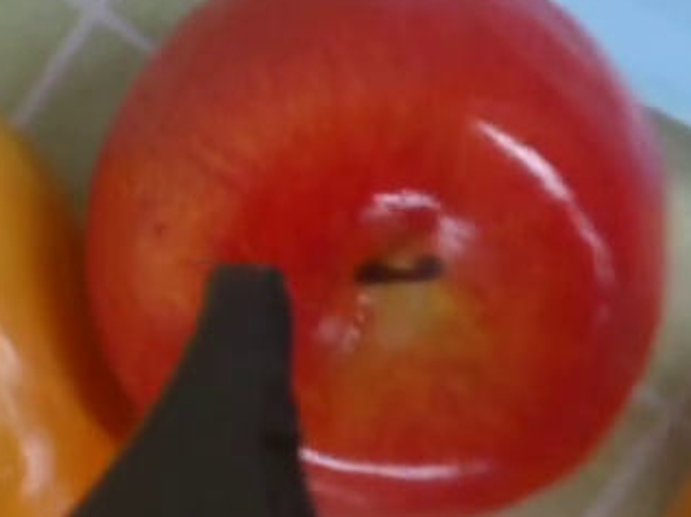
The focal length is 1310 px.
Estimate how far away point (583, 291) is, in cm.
15.4
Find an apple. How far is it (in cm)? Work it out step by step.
Position in the image: (378, 121)
Endpoints: (141, 72), (630, 387)
Size in pixels = sqrt((630 - 141)^2 + (387 - 72)^2) = 582 px
Physical size: about 7.2 cm
Depth = focal length * physical size / size in pixels = 1310 * 7.2 / 582 = 16.2 cm
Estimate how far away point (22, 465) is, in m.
0.180
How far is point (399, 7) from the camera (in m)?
0.159
